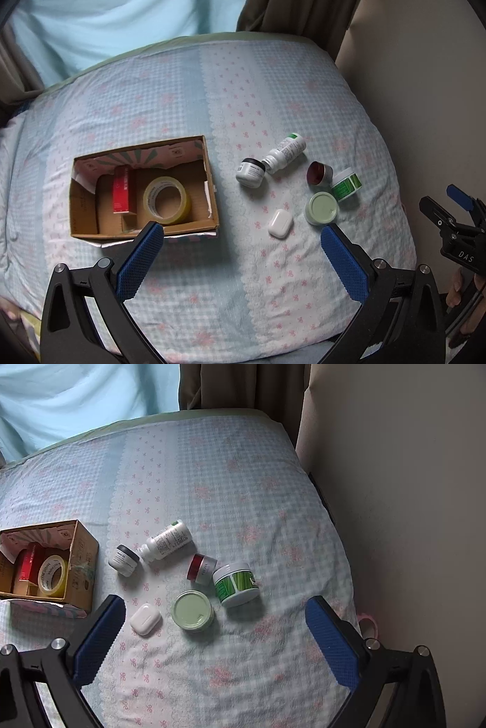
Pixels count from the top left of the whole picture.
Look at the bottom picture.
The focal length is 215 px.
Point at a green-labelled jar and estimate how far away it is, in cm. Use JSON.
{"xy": [237, 585], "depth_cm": 32.8}
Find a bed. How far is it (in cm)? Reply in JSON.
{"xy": [220, 494], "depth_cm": 49.5}
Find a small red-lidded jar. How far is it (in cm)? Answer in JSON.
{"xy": [201, 569], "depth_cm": 36.5}
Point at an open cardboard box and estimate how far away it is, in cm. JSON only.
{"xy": [82, 567], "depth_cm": 36.5}
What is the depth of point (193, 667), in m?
0.314
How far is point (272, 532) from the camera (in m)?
0.435
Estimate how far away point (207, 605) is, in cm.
33.9
